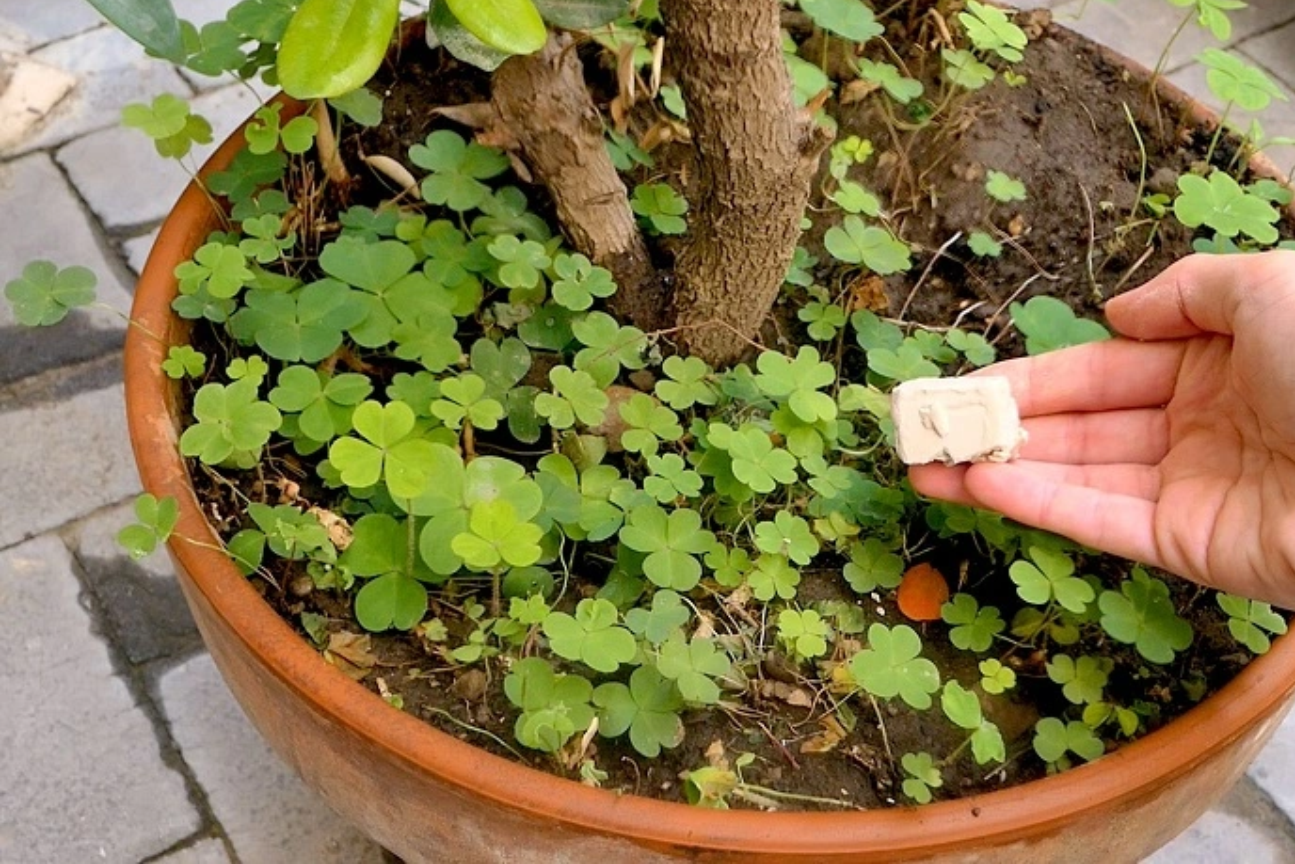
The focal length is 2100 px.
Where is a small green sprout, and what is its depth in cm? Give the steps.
Location: (896, 667)
Endpoints: (868, 642), (930, 697)
Span in the image = √((930 − 868)² + (697 − 642)²) = 83 px
Physical span ≈ 2.8 cm
Depth = focal length × physical span / span in the image = 2100 × 2.8 / 83 = 70.8 cm
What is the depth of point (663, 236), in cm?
85.6
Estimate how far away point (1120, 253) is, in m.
0.864
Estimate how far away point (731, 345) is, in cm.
81.8
